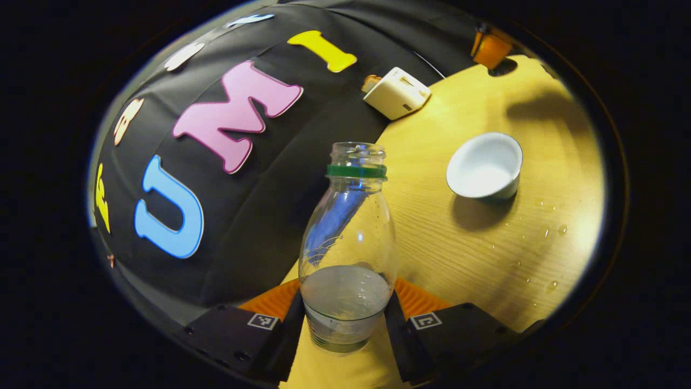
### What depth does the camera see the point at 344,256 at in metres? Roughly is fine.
0.08

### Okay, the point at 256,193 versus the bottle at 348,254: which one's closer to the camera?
bottle at 348,254

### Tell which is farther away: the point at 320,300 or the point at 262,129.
point at 262,129

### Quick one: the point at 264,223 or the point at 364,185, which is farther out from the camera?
point at 264,223

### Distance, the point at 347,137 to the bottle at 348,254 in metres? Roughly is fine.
0.45

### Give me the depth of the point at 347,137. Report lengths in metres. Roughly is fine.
0.47

